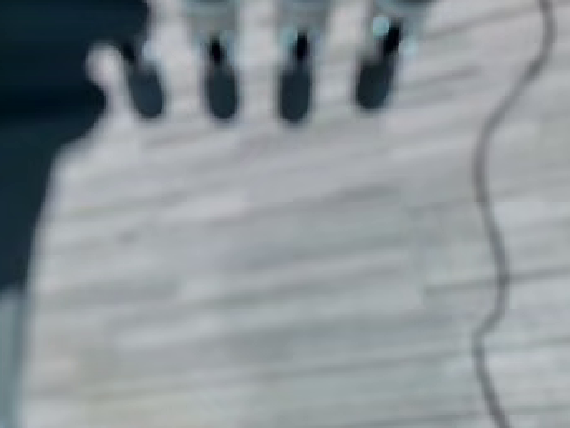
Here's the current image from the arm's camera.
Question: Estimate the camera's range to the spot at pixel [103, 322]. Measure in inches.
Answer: 27.3

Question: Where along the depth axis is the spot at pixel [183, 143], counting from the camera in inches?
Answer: 30.0

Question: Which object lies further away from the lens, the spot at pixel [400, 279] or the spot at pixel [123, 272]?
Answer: spot at pixel [123, 272]

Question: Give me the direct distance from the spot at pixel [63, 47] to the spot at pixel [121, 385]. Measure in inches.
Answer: 25.6

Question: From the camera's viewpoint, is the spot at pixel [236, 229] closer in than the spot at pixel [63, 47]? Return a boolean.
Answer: false

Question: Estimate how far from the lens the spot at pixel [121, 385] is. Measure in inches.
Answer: 25.8

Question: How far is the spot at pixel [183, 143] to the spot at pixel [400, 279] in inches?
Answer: 14.4

